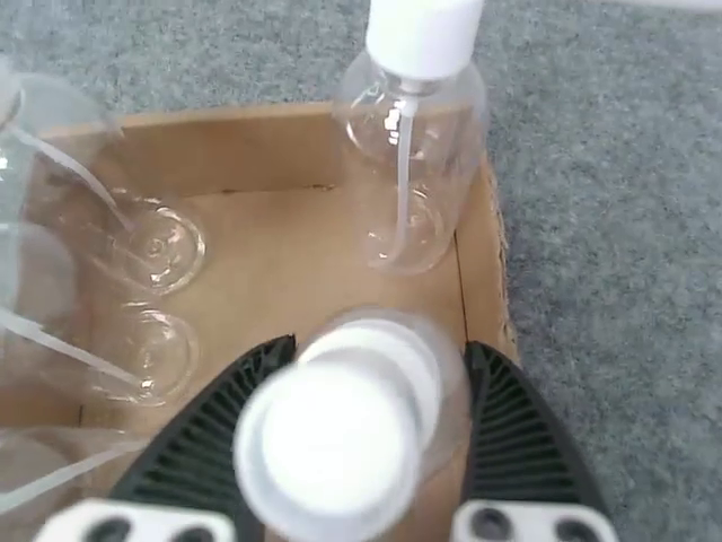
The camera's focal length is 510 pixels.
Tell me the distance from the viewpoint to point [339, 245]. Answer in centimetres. 23.7cm, roughly.
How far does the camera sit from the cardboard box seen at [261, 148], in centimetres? It's roughly 21.6cm from the lens.
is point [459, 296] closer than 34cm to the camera Yes.
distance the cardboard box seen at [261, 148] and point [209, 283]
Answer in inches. Roughly 2.6in.
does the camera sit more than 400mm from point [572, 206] No.
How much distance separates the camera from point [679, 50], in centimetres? Approximately 28.4cm.
